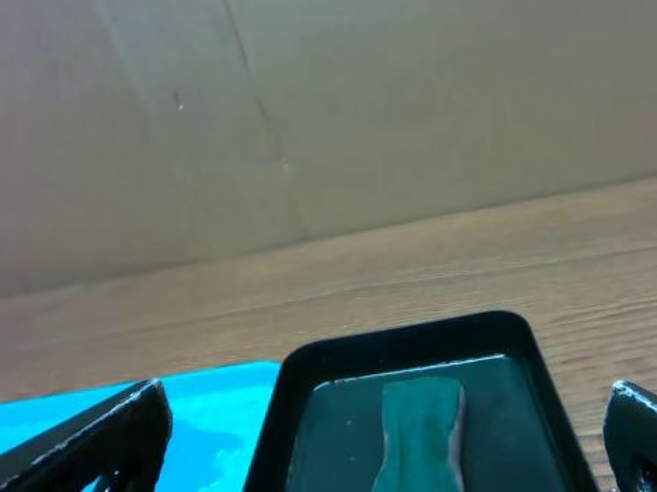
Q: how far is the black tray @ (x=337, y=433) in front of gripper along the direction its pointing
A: 0.166 meters
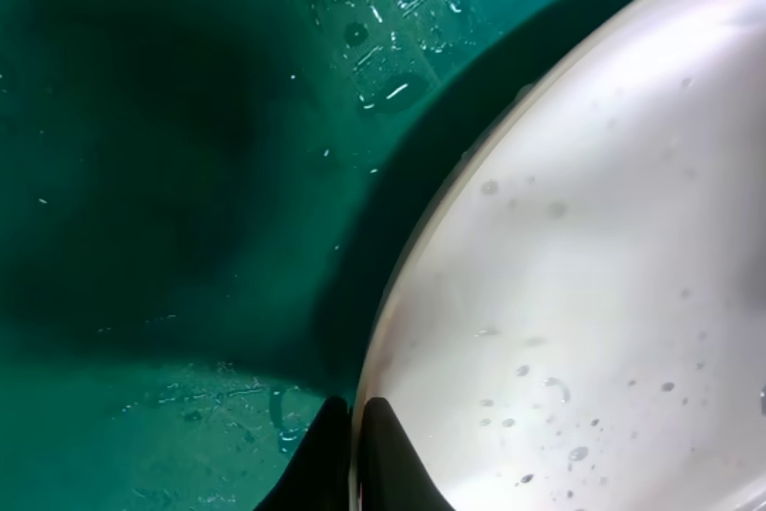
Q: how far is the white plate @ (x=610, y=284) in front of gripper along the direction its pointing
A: 0.025 meters
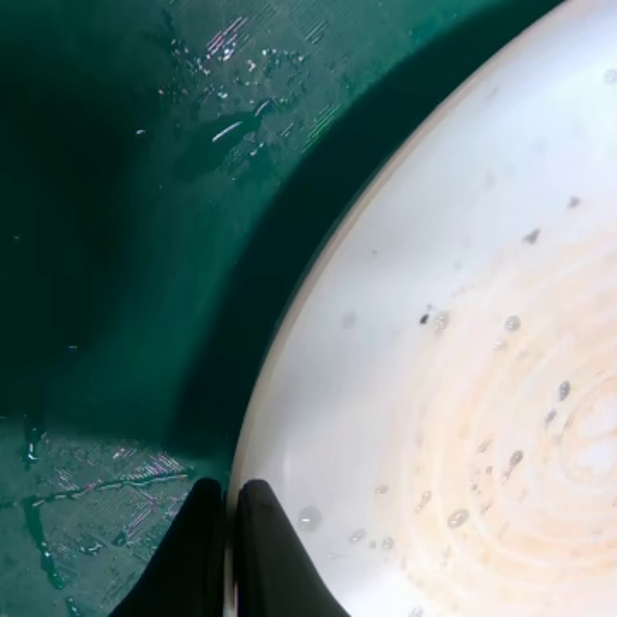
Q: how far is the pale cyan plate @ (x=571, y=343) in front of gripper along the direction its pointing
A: 0.026 meters
